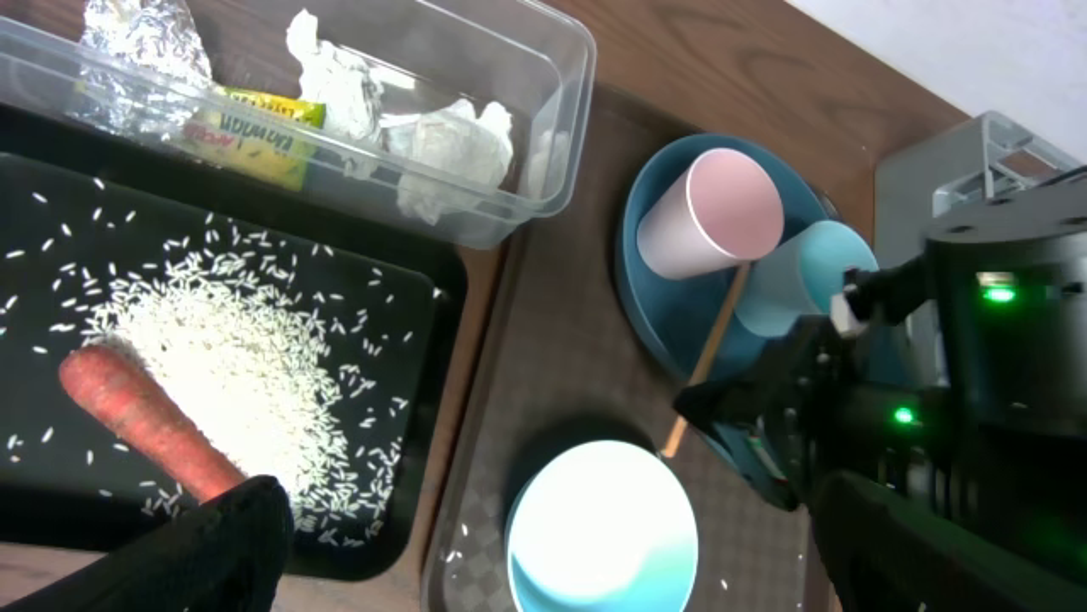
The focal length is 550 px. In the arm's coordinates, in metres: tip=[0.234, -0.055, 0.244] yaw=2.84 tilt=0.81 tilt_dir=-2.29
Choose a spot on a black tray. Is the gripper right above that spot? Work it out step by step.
Black tray: at (55, 153)
Where the gripper would land: (374, 468)
Error right in the picture ≈ -0.181 m
Error up in the picture ≈ 0.161 m
Picture right, in the arm's axes = (cos(yaw), sin(yaw)) = (cos(2.84), sin(2.84)) = (-0.955, 0.297)
Picture up, in the arm's axes = (-sin(yaw), cos(yaw)) = (-0.297, -0.955)
Move = error right × picture right + error up × picture up = -0.181 × (-0.955, 0.297) + 0.161 × (-0.297, -0.955) = (0.125, -0.208) m
Target = tip + move = (0.234, -0.055) + (0.125, -0.208) = (0.359, -0.263) m
Distance to move = √(0.125² + (-0.208)²) = 0.243 m
Lined up (within 0.02 m)? 0.243 ≥ 0.02, so no
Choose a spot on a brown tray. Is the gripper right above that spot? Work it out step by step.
Brown tray: at (571, 388)
Where the gripper would land: (374, 468)
Error right in the picture ≈ 0.124 m
Error up in the picture ≈ 0.053 m
Picture right, in the arm's axes = (cos(yaw), sin(yaw)) = (cos(2.84), sin(2.84)) = (-0.955, 0.297)
Picture up, in the arm's axes = (-sin(yaw), cos(yaw)) = (-0.297, -0.955)
Move = error right × picture right + error up × picture up = 0.124 × (-0.955, 0.297) + 0.053 × (-0.297, -0.955) = (-0.134, -0.014) m
Target = tip + move = (0.234, -0.055) + (-0.134, -0.014) = (0.100, -0.069) m
Distance to move = √((-0.134)² + (-0.014)²) = 0.135 m
Lined up (within 0.02 m)? 0.135 ≥ 0.02, so no
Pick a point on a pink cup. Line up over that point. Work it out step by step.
Pink cup: at (710, 226)
Where the gripper would land: (374, 468)
Error right in the picture ≈ 0.181 m
Error up in the picture ≈ 0.148 m
Picture right, in the arm's axes = (cos(yaw), sin(yaw)) = (cos(2.84), sin(2.84)) = (-0.955, 0.297)
Picture up, in the arm's axes = (-sin(yaw), cos(yaw)) = (-0.297, -0.955)
Move = error right × picture right + error up × picture up = 0.181 × (-0.955, 0.297) + 0.148 × (-0.297, -0.955) = (-0.217, -0.088) m
Target = tip + move = (0.234, -0.055) + (-0.217, -0.088) = (0.017, -0.143) m
Distance to move = √((-0.217)² + (-0.088)²) = 0.234 m
Lined up before the move (within 0.02 m)? 0.234 ≥ 0.02, so no
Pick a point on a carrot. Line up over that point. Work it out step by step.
Carrot: at (114, 391)
Where the gripper would land: (374, 468)
Error right in the picture ≈ -0.126 m
Error up in the picture ≈ 0.034 m
Picture right, in the arm's axes = (cos(yaw), sin(yaw)) = (cos(2.84), sin(2.84)) = (-0.955, 0.297)
Picture up, in the arm's axes = (-sin(yaw), cos(yaw)) = (-0.297, -0.955)
Move = error right × picture right + error up × picture up = -0.126 × (-0.955, 0.297) + 0.034 × (-0.297, -0.955) = (0.110, -0.070) m
Target = tip + move = (0.234, -0.055) + (0.110, -0.070) = (0.344, -0.125) m
Distance to move = √(0.110² + (-0.070)²) = 0.130 m
Lined up before the move (within 0.02 m)? 0.130 ≥ 0.02, so no
